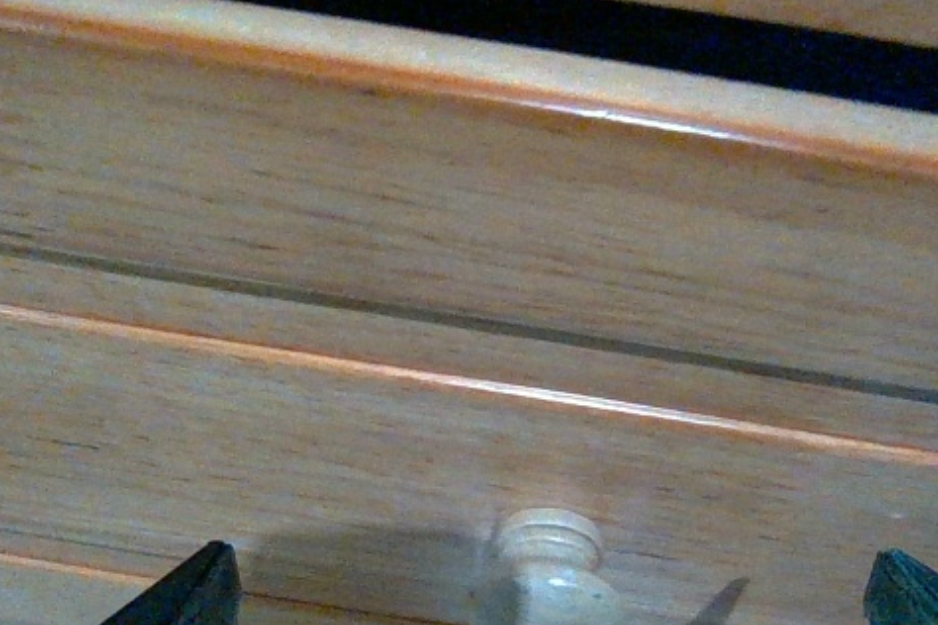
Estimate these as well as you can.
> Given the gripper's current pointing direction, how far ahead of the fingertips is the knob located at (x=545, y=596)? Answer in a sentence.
The fingertips would draw level with the knob located at (x=545, y=596) after a forward move of 7 millimeters.
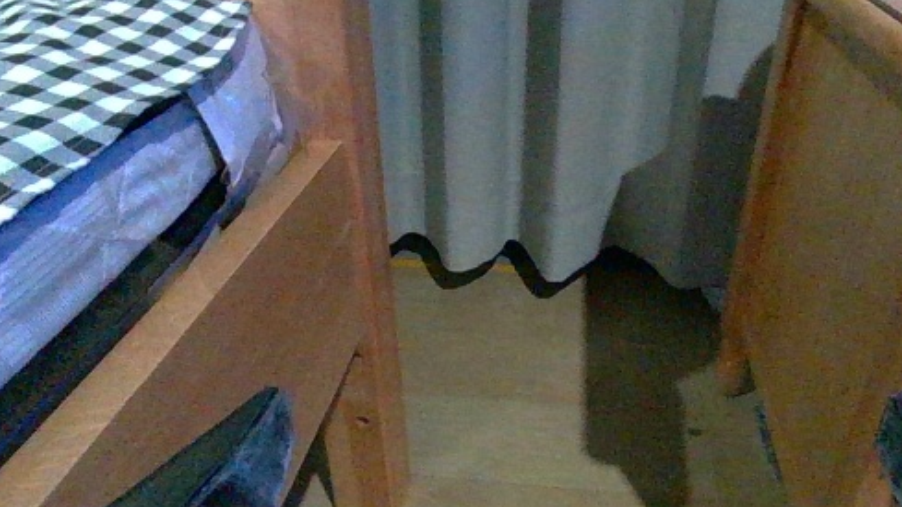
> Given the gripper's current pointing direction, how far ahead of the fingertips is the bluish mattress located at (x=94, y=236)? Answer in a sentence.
The fingertips would draw level with the bluish mattress located at (x=94, y=236) after a forward move of 181 millimeters.
